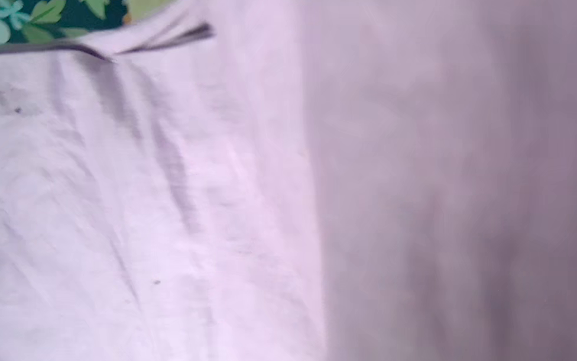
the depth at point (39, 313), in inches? 7.9
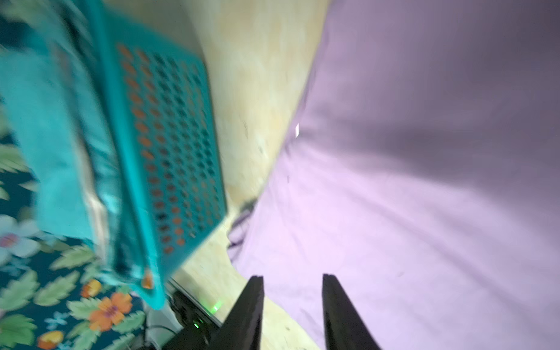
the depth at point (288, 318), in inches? 9.1
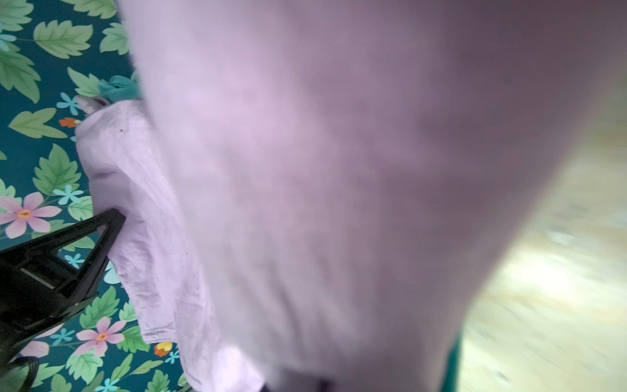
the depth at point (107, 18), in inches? 14.2
